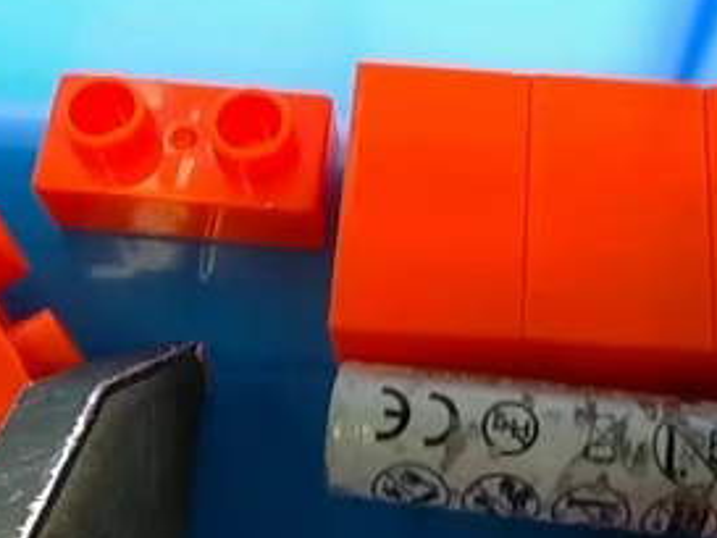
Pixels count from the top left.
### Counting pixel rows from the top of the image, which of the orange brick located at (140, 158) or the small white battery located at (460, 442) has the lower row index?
The orange brick.

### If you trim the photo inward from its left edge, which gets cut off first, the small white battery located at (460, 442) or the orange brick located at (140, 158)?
The orange brick.

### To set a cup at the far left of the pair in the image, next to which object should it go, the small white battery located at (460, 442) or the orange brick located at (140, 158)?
The orange brick.

